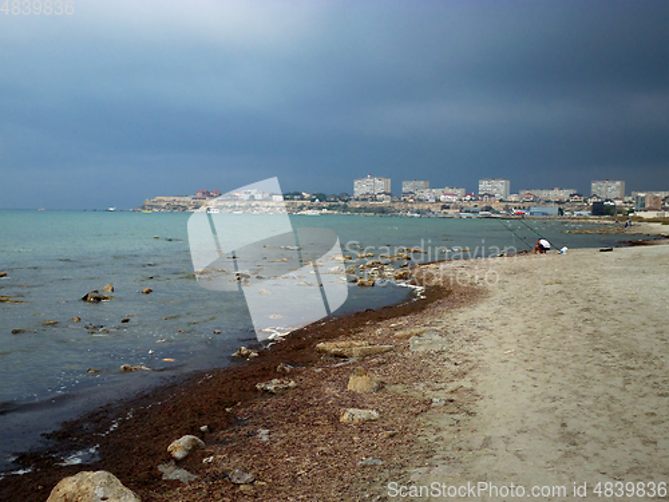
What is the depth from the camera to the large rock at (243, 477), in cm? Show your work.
Edges: (229, 474), (253, 481)
Actual size parallel to the image plane ≈ 30.0 cm
Size in pixels = √((253 − 229)² + (481 − 474)²) = 25 px
Focal length ≈ 410 px
Depth = focal length × actual size / size in pixels = 410 × 30.0 / 25 = 492.0 cm
